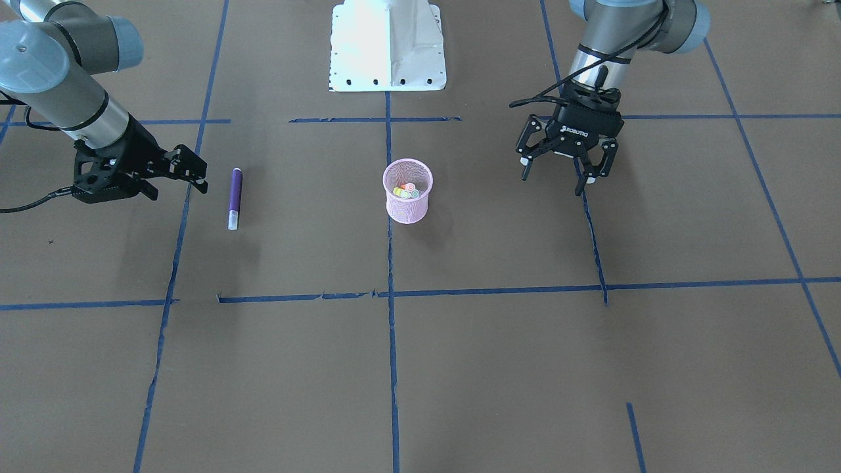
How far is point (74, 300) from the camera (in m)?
0.808
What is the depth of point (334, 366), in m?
0.781
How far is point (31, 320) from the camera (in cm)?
78.7
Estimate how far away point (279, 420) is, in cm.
74.2
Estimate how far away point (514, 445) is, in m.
0.740
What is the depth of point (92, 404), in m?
0.744
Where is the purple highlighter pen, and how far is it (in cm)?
(236, 197), 88.8 cm
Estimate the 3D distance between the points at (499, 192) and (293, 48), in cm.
59.9
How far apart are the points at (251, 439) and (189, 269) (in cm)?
32.8
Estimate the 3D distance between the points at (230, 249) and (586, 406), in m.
0.697
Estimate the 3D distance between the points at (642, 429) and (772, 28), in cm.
111.1
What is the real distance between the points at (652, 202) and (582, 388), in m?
0.419
